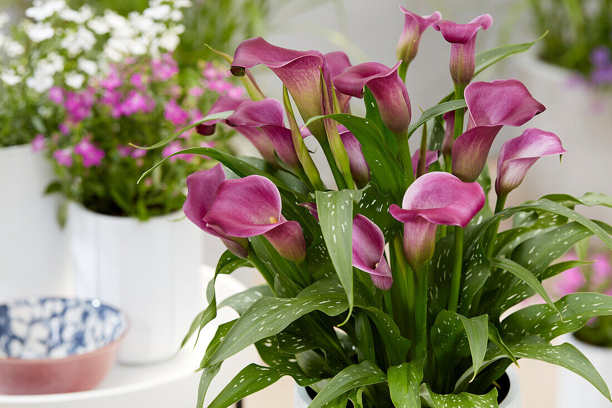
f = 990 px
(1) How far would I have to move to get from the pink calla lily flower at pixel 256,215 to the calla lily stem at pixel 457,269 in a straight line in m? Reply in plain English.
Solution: I get 0.146 meters.
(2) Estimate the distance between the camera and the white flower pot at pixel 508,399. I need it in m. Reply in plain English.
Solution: About 0.705 meters from the camera.
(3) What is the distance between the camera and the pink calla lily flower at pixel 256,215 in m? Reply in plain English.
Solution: The depth is 0.657 meters.
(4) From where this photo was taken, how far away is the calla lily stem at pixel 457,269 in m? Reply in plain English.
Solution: The calla lily stem at pixel 457,269 sits about 0.687 meters away.
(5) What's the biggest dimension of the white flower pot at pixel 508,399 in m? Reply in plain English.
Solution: It comes to about 0.164 meters.
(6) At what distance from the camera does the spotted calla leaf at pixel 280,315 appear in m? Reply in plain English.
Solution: Somewhere near 0.639 meters.
